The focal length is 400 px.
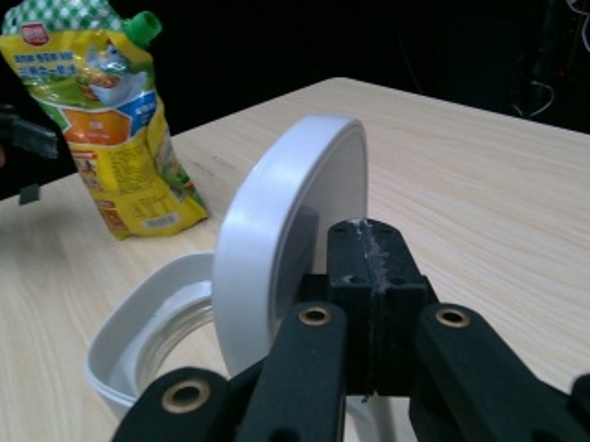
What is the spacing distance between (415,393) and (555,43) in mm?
1815

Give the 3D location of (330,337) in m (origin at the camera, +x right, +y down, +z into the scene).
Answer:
(0.006, 0.019, 0.065)

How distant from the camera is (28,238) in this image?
1.395 ft

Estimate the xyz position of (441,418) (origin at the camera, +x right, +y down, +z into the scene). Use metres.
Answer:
(0.025, 0.034, 0.066)

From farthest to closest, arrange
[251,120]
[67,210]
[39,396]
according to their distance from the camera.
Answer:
[251,120] → [67,210] → [39,396]

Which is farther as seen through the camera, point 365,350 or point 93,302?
point 93,302

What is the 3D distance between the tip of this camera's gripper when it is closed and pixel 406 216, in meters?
0.26

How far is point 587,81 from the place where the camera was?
1368mm

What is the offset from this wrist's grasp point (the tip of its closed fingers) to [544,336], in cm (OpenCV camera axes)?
(13.9, 6.5, 12.7)

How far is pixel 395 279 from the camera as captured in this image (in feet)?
0.26

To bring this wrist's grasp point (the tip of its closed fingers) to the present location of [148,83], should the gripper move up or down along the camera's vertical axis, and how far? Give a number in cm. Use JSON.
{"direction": "up", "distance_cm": 11.5}

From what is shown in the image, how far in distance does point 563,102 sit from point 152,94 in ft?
5.48

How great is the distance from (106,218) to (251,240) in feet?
1.16

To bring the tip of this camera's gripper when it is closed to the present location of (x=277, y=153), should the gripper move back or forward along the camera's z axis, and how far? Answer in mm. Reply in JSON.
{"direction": "back", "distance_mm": 28}

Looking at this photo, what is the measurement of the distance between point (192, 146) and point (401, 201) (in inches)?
12.37

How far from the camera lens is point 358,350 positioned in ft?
0.26

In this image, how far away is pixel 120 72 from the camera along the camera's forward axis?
1.009 ft

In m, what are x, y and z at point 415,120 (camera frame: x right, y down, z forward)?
(0.161, -0.134, 0.525)

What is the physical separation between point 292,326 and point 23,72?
1.133 feet

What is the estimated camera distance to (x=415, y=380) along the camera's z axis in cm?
7.3

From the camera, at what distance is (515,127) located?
0.47 meters

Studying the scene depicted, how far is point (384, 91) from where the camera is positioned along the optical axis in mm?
632

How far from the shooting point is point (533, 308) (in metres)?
0.26

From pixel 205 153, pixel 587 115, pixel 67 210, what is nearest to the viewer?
pixel 67 210

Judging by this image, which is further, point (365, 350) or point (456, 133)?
point (456, 133)

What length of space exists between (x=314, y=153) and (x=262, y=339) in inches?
1.47

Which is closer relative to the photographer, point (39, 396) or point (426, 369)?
point (426, 369)
